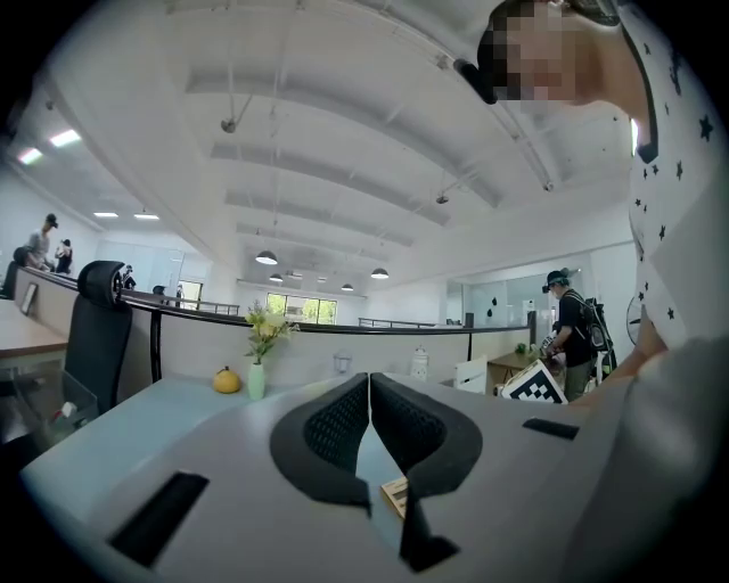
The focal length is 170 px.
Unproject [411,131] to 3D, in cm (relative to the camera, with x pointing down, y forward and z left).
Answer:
(-230.8, 194.3, -67.6)

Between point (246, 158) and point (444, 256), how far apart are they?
5.056 metres

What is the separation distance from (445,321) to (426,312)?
1.976 ft

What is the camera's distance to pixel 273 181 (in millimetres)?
3012

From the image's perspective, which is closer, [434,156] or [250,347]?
[250,347]

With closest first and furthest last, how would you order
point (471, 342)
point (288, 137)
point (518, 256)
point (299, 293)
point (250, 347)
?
1. point (250, 347)
2. point (471, 342)
3. point (288, 137)
4. point (518, 256)
5. point (299, 293)

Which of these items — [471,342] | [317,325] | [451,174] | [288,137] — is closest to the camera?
[317,325]

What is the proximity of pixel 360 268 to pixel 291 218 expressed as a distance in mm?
3188

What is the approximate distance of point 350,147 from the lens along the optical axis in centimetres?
236.2

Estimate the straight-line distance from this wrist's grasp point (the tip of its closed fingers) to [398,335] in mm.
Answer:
804

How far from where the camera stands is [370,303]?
664.6 centimetres

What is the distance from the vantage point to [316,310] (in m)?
5.521

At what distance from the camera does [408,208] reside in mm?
3730

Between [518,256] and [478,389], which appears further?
[518,256]

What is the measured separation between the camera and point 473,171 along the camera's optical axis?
7.597 feet

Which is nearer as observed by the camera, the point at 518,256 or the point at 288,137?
the point at 288,137

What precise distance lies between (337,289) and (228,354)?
5736mm

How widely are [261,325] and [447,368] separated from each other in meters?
1.092

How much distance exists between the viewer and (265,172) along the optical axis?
273.3 cm

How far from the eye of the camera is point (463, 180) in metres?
2.428

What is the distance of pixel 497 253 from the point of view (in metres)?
3.234

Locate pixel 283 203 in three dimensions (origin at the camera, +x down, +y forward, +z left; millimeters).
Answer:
(-2136, 3787, 2067)

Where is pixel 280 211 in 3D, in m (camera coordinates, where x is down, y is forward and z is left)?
(-1.918, 3.784, 2.104)

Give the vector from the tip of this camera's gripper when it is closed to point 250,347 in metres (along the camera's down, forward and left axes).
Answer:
(0.174, 0.451, 0.448)

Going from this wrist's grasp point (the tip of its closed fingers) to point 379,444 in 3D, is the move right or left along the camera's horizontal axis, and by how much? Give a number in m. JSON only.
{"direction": "right", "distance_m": 0.027}

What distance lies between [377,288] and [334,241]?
7.740 feet

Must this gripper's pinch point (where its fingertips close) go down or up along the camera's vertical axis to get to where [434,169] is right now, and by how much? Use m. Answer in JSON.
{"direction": "up", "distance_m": 2.085}
